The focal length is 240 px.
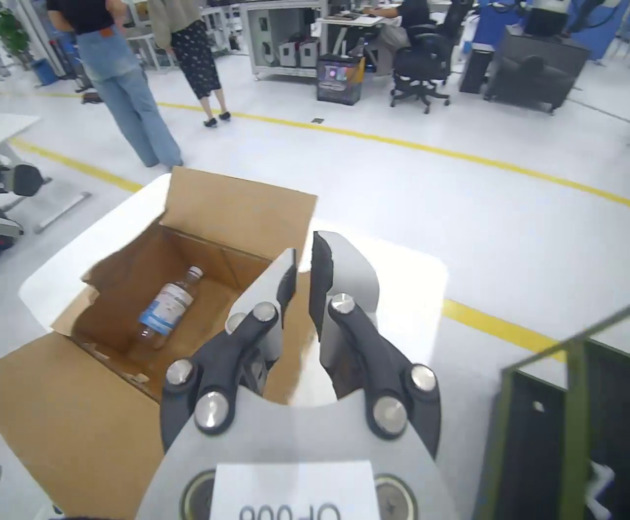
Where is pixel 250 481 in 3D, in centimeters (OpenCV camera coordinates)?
(-1.2, 5.0, 4.8)

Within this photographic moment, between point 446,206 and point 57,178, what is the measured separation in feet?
10.989

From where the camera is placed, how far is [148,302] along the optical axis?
46.7 cm

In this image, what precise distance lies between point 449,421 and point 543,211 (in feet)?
5.241

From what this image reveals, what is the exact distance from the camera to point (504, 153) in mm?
1993

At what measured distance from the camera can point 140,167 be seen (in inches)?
81.86

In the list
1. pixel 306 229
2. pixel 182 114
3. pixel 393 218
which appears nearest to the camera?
pixel 306 229

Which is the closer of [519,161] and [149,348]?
[149,348]

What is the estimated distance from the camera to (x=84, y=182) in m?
1.971

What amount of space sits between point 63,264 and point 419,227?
1.650 meters

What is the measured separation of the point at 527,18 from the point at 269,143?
330.4cm

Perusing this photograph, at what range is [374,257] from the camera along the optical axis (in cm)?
58.1

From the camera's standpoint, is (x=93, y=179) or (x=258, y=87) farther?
(x=258, y=87)

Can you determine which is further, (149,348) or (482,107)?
(482,107)

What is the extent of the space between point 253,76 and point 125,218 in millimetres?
3753

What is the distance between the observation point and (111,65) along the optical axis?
137.6cm

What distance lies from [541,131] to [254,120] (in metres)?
3.058

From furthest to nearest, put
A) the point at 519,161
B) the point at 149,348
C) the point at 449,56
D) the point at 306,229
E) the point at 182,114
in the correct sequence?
the point at 182,114 → the point at 449,56 → the point at 519,161 → the point at 149,348 → the point at 306,229

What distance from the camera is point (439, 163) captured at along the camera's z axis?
1922 mm

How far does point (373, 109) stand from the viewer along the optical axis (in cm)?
261.2

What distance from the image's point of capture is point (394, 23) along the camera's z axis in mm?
2597

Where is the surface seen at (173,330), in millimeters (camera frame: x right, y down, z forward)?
(-283, 169, 491)

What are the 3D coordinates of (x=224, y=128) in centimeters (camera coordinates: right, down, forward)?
(-88.9, -129.5, 247.2)
